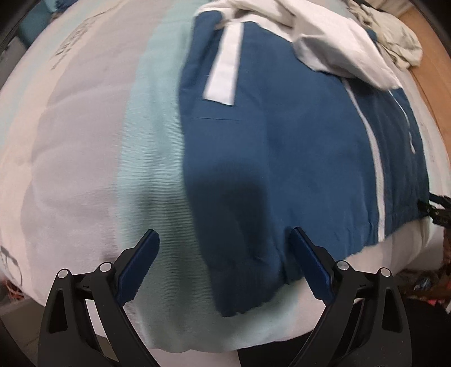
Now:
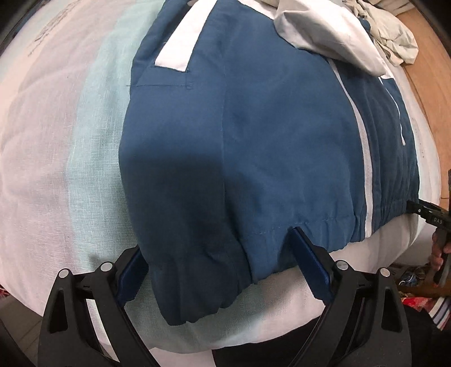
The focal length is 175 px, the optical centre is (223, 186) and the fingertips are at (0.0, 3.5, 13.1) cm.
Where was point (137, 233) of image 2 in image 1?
[200, 245]
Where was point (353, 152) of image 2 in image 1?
[366, 165]
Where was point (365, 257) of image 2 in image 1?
[379, 259]
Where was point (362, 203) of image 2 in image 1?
[375, 211]
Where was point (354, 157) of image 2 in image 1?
[367, 170]
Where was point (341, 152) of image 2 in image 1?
[356, 167]
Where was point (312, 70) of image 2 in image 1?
[329, 92]
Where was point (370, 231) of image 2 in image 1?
[382, 236]
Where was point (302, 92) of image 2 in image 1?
[322, 114]
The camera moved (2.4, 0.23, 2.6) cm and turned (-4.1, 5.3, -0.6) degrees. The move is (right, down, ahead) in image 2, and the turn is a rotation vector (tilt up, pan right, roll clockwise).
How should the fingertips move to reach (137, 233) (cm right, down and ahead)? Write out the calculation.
Same point in image 1: (200, 245)
Lens distortion: too large to triangulate
Depth ≈ 8.1 cm
Right of the camera ≈ -4.5 cm
Down from the camera ≈ 2.4 cm
Offset = (right, down, depth) − fingertips = (-4.5, 2.4, 8.1) − (0.0, 3.5, 13.1) = (-4.5, -1.1, -5.0) cm
Is that point where the fingertips would close? no
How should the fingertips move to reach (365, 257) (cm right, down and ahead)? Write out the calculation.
Same point in image 1: (379, 259)
Lens distortion: too large to triangulate
Depth ≈ 15.8 cm
Right of the camera ≈ 18.6 cm
Down from the camera ≈ 9.3 cm
Offset = (right, down, depth) − fingertips = (18.6, 9.3, 15.8) − (0.0, 3.5, 13.1) = (18.6, 5.8, 2.7) cm
Is that point where the fingertips would close? no
